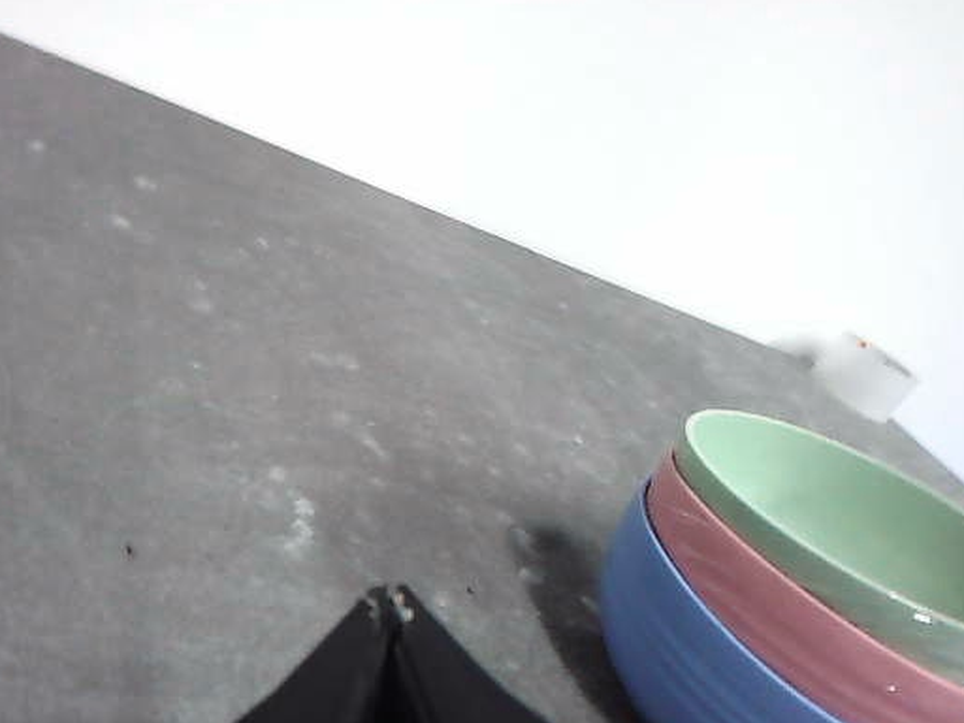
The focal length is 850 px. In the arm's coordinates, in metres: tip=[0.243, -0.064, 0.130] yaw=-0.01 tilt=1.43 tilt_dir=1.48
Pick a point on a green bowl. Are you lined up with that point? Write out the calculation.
Green bowl: at (825, 528)
Going straight down, the gripper lands: below the image
Offset right in the image ~ 0.246 m
Offset up in the image ~ 0.221 m
Image right, in the arm's axes = (cos(yaw), sin(yaw)) = (cos(-0.01), sin(-0.01)) = (1.000, -0.010)
Image up, in the arm's axes = (-sin(yaw), cos(yaw)) = (0.010, 1.000)
Move = offset right * image right + offset up * image up = 0.246 * (1.000, -0.010) + 0.221 * (0.010, 1.000) = (0.248, 0.219) m
Target = tip + move = (0.243, -0.064) + (0.248, 0.219) = (0.491, 0.155) m
Length of the move = sqrt(0.248**2 + 0.219**2) = 0.331 m
Lined up (within 0.02 m)? 0.331 >= 0.02, so no
